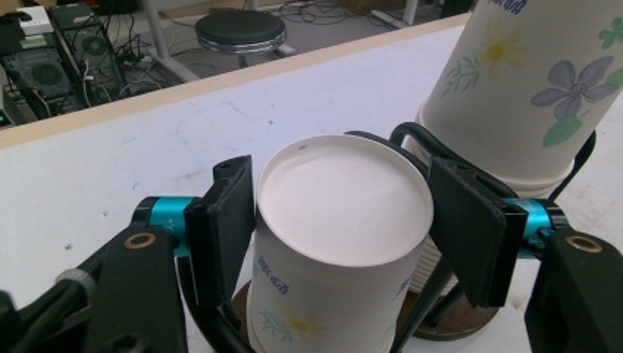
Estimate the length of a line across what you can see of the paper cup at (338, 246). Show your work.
True size ≈ 4.3 cm
Opposite edges: (256, 239), (417, 253)
Size in pixels = √((417 - 256)² + (253 - 239)²) = 162 px
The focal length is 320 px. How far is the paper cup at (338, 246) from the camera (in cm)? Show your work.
Distance from the camera = focal length · true size / size in pixels = 320 · 4.3 / 162 = 8.5 cm
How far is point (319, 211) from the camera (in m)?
0.088
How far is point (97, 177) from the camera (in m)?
0.285
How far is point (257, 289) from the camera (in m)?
0.100
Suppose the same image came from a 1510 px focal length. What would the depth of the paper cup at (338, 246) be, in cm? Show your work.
Distance from the camera = focal length · true size / size in pixels = 1510 · 4.3 / 162 = 40.1 cm
